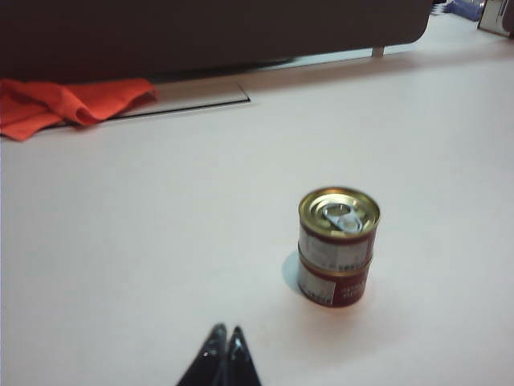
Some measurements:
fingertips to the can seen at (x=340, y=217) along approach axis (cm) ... 13.6
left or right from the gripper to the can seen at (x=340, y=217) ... right
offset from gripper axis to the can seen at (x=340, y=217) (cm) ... 5.8 right; 4.9 down
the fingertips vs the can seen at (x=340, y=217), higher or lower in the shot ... lower
